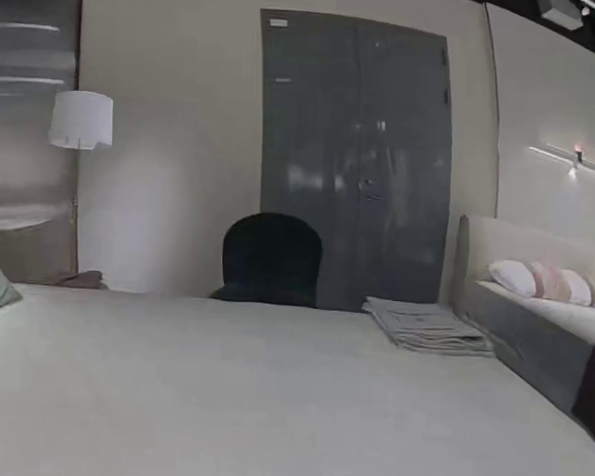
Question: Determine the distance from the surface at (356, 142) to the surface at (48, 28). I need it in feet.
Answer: 7.4

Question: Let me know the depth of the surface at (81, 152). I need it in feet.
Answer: 8.3

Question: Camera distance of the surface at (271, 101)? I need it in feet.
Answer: 8.9

